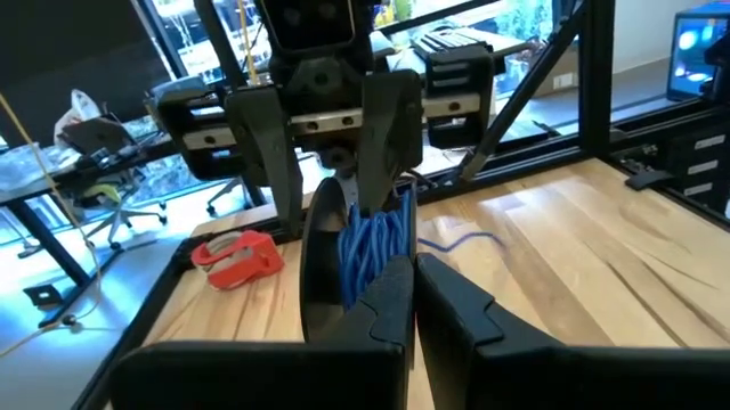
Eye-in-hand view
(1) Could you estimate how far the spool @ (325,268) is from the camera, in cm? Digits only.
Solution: 13.7
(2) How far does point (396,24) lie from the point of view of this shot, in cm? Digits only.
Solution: 303.0
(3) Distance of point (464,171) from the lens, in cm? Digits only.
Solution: 60.9
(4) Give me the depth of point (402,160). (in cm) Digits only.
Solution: 21.1
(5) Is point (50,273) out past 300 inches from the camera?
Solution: No.
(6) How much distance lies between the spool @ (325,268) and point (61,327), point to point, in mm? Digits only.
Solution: 2937
